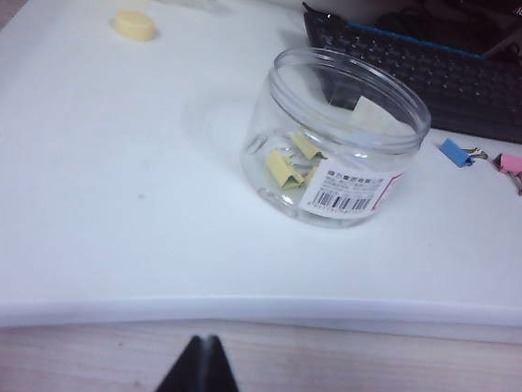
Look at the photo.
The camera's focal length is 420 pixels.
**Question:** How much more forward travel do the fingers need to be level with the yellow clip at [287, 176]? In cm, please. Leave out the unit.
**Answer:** 14.7

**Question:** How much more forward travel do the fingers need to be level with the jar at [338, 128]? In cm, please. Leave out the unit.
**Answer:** 13.6

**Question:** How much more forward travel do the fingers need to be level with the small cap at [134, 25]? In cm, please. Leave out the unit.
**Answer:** 31.3

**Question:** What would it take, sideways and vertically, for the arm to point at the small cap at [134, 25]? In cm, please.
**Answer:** 9.1 left; 2.0 up

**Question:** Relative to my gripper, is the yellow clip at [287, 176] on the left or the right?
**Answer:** right

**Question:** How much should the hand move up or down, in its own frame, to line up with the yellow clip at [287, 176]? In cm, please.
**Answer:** 3.5 down

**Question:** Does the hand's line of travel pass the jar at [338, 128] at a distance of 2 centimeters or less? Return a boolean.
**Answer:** false

